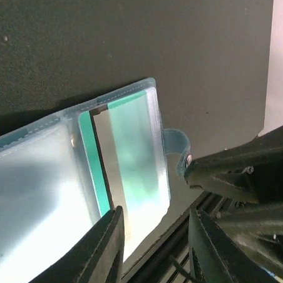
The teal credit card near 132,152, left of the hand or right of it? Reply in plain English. Relative to the gripper, the teal credit card near 132,152 is on the left.
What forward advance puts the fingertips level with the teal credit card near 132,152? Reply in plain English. The axial distance from the jaws to the teal credit card near 132,152 is 5.5 cm.
